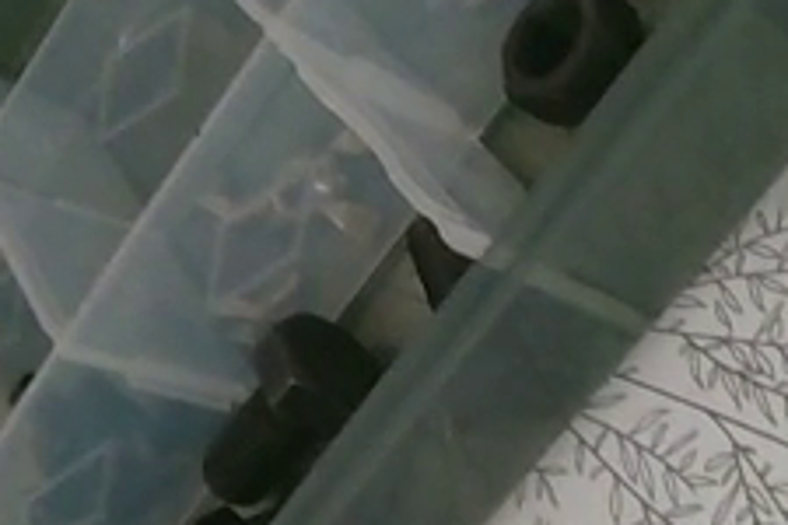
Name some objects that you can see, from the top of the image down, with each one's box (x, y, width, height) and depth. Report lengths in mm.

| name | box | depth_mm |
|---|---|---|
| black rubber wheel | [252, 315, 130, 129] | 265 |
| black rubber wheel | [203, 392, 112, 116] | 277 |

